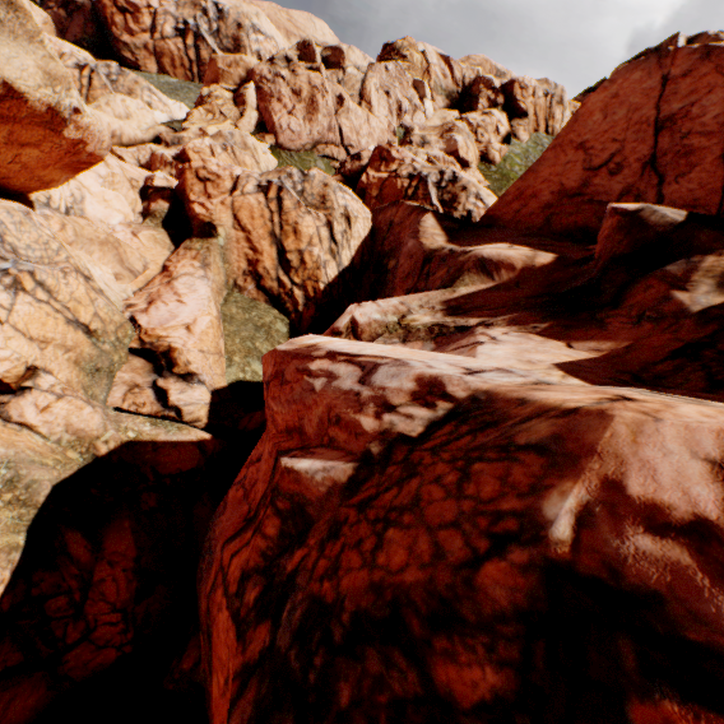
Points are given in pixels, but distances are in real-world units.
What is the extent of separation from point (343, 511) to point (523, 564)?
306 centimetres

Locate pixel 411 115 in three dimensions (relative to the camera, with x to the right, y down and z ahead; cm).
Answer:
(546, -2750, 4717)

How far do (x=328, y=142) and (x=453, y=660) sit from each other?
130 ft

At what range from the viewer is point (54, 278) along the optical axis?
540 inches

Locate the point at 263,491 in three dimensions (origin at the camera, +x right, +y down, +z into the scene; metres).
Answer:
(-2.11, 2.78, 8.54)

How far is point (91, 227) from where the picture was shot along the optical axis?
1875 centimetres

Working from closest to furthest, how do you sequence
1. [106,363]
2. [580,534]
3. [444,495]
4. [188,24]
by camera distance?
[580,534], [444,495], [106,363], [188,24]

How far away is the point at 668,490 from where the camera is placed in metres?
3.48

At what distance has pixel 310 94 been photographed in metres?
35.2

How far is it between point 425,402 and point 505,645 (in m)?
3.99

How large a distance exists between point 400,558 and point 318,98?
3925 centimetres

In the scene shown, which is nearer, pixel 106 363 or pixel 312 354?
pixel 312 354

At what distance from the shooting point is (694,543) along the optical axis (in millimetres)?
3112

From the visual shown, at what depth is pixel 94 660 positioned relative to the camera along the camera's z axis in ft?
33.1

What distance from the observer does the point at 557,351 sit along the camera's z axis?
10.0 metres

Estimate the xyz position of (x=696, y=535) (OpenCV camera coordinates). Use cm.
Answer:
(259, 135, 316)

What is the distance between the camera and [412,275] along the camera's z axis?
2146 cm

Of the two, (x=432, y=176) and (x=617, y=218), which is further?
(x=432, y=176)

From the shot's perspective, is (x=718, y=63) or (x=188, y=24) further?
(x=188, y=24)

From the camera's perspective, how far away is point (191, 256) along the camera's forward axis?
72.8 feet

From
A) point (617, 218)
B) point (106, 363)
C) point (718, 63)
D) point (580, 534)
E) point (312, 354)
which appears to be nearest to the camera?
point (580, 534)

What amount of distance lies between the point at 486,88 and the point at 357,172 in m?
29.7

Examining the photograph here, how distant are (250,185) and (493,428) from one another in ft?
77.5
